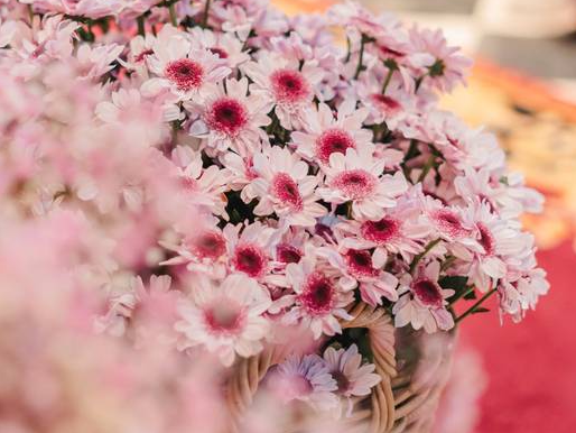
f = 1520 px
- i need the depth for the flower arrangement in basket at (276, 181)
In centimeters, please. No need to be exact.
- 86 cm
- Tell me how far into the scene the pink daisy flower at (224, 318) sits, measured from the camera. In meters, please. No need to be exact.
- 0.81 m
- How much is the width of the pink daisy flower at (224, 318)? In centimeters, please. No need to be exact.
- 5 cm
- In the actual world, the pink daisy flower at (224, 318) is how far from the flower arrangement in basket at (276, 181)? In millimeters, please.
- 93 mm
